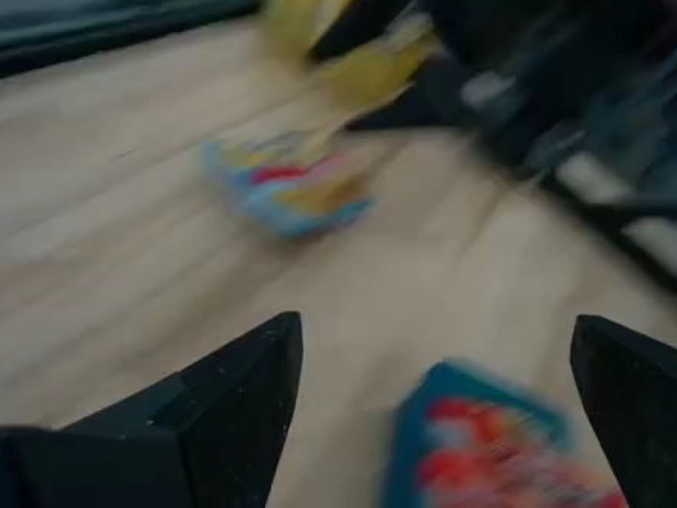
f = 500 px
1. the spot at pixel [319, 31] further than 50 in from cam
no
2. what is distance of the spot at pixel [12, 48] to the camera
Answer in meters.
Its depth is about 0.45 m.
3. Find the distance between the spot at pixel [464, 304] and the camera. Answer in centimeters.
The spot at pixel [464, 304] sits about 52 cm away.
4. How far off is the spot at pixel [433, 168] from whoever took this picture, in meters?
About 0.66 m from the camera.
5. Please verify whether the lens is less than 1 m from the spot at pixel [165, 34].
yes
